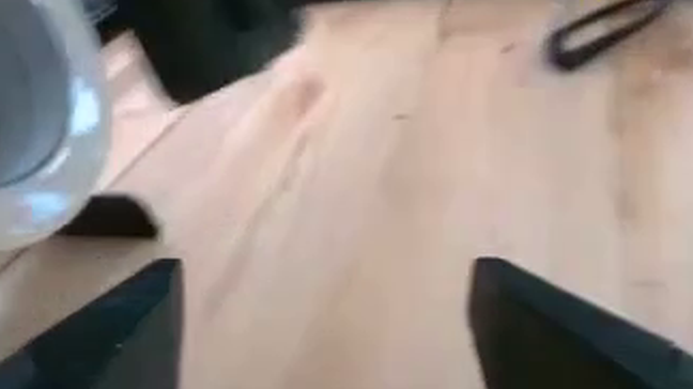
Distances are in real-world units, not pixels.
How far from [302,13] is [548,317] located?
1.433 ft

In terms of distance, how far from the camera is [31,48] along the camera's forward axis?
0.730 ft

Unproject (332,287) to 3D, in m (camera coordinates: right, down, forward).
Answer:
(-0.005, 0.031, 0.232)

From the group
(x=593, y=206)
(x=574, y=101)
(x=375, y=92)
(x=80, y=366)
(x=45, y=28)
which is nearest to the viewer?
(x=80, y=366)

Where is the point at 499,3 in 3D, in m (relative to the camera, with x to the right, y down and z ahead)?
(0.093, -0.119, 0.436)

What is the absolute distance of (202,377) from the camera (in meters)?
0.207

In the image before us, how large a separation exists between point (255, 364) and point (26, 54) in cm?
12.8

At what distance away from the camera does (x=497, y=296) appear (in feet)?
0.335

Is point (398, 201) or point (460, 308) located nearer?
point (460, 308)

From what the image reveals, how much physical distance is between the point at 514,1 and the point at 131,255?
0.949ft

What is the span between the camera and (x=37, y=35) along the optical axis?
22.0cm

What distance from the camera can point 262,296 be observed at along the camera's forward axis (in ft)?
0.767

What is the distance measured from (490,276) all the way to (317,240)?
0.509 ft

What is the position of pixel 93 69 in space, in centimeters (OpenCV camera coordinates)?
(-8.5, -4.2, 22.5)

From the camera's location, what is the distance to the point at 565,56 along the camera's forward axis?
33.9 centimetres

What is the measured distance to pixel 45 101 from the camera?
221 mm

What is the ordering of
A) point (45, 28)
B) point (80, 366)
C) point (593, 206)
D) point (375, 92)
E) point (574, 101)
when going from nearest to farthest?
point (80, 366) → point (45, 28) → point (593, 206) → point (574, 101) → point (375, 92)

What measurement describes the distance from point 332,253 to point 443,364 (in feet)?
0.217

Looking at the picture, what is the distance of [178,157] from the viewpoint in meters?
0.334

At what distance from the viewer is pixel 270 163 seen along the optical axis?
314mm

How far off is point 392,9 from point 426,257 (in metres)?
0.271

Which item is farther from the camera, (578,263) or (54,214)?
(578,263)

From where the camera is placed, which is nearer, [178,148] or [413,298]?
[413,298]
